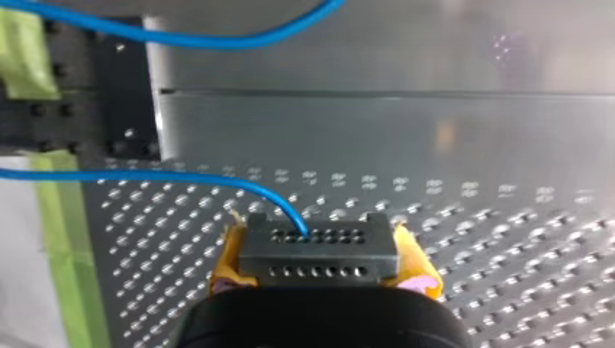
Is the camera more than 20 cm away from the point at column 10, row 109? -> Yes.
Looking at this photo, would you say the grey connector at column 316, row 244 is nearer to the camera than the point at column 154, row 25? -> Yes.
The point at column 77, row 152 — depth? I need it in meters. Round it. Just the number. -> 0.34
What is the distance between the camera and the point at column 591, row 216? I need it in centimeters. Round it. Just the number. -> 24
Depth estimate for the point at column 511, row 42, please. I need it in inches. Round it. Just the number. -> 9
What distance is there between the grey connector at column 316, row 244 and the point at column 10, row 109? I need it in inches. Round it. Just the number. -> 14
